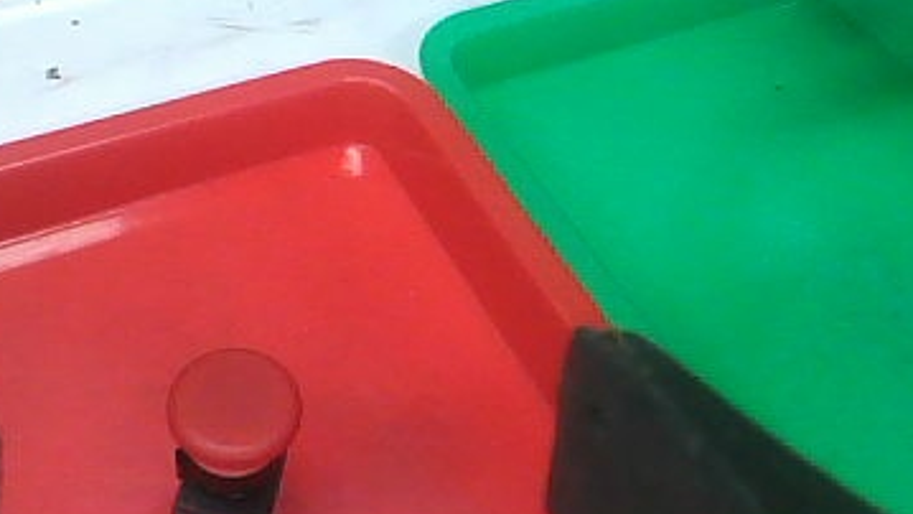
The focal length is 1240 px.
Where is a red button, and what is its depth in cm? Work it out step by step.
Pixel: (232, 398)
Edges: (190, 364), (280, 454)
Span in pixels = √((280 − 190)² + (454 − 364)²) = 127 px
Actual span ≈ 3.6 cm
Distance = focal length × actual span ÷ span in pixels = 1240 × 3.6 ÷ 127 = 35.1 cm
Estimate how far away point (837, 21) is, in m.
0.608
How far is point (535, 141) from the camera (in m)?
0.538
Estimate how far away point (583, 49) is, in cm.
57.7
